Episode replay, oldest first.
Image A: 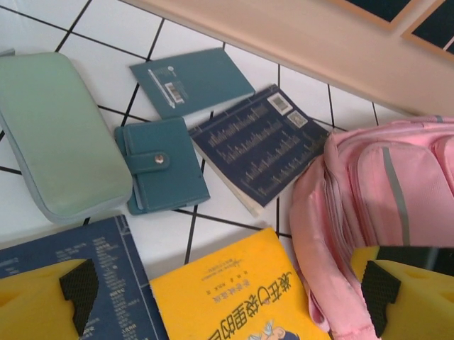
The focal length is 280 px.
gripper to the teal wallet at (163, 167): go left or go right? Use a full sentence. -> The teal wallet at (163, 167) lies to the gripper's left.
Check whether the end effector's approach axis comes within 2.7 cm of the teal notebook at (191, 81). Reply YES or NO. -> NO
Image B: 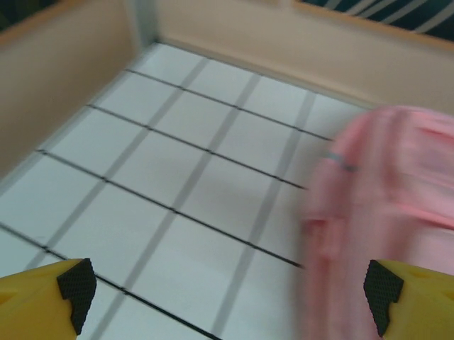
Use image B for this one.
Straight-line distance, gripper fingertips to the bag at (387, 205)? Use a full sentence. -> The bag at (387, 205) is located 21 cm from the end effector's fingertips.
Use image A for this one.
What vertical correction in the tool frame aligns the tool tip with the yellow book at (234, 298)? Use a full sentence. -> Viewed through the wrist-mounted camera, the yellow book at (234, 298) is displaced vertically from the gripper's boresight by 15 cm down.
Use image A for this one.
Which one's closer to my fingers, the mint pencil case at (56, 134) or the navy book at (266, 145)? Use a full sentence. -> Of the navy book at (266, 145) and the mint pencil case at (56, 134), the fingertips are closer to the mint pencil case.
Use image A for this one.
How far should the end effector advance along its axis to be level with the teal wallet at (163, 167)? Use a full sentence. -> The along-axis distance from the fingertips to the teal wallet at (163, 167) works out to 19 cm.
